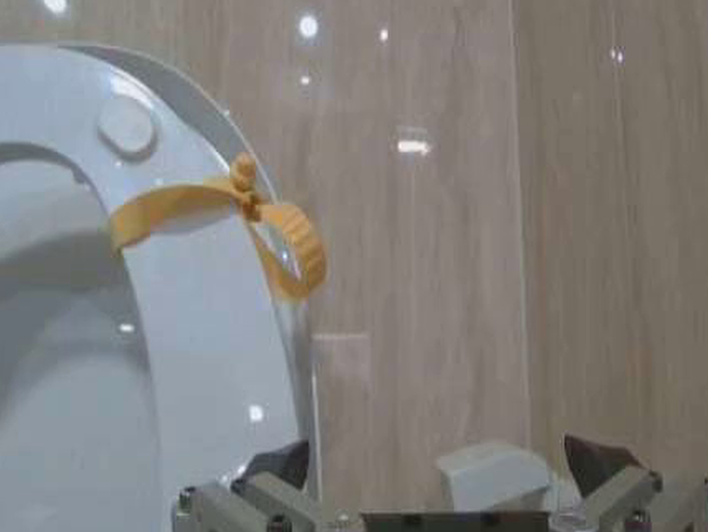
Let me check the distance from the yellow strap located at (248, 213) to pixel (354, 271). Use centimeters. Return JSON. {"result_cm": 39.9}
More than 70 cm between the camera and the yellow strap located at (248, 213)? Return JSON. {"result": false}
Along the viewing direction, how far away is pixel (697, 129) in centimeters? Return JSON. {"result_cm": 40.5}
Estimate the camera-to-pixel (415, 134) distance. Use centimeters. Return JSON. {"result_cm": 78.5}
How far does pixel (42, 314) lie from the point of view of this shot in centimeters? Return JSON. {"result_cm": 39.2}
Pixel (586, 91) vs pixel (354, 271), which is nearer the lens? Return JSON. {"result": "pixel (586, 91)"}
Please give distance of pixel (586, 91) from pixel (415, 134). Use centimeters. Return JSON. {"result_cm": 26.5}
